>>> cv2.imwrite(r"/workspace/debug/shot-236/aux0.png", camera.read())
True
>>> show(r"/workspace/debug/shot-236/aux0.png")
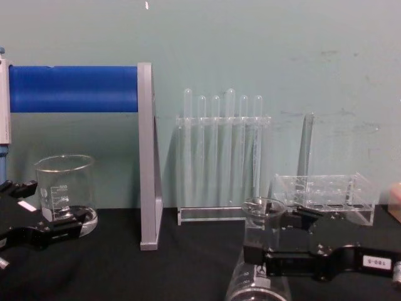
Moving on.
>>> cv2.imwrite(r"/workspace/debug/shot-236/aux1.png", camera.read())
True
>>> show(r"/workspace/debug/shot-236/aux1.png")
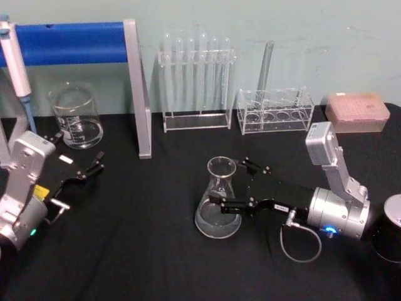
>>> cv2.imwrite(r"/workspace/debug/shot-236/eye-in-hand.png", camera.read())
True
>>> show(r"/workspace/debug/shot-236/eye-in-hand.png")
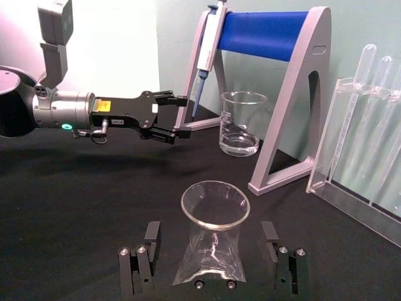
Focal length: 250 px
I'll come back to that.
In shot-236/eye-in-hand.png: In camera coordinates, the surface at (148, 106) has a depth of 38.0 centimeters.
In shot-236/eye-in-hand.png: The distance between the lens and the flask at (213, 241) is 15.4 centimeters.
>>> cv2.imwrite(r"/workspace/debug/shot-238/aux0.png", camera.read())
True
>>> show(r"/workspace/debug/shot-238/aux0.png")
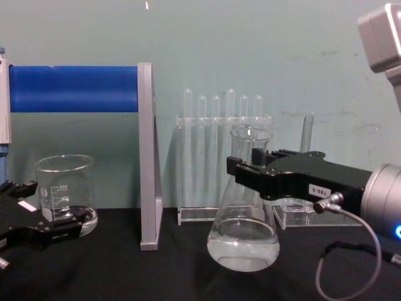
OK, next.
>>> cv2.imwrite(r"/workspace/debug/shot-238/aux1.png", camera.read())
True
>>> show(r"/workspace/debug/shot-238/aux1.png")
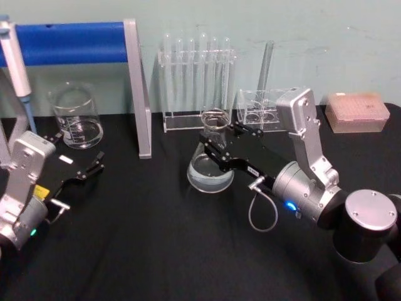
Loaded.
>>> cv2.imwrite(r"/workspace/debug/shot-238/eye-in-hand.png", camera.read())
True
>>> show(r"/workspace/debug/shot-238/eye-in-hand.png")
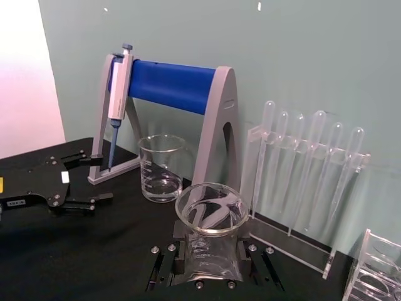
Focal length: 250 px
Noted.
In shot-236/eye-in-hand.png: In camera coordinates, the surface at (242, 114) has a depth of 47.2 centimeters.
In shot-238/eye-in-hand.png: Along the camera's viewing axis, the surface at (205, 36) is 45.0 centimeters out.
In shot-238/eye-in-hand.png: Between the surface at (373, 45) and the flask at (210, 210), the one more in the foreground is the flask at (210, 210).
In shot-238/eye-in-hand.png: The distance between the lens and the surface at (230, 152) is 43.5 centimeters.
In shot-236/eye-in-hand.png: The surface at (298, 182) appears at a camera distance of 43.6 centimeters.
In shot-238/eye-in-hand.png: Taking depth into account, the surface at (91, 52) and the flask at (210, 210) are 70.2 centimeters apart.
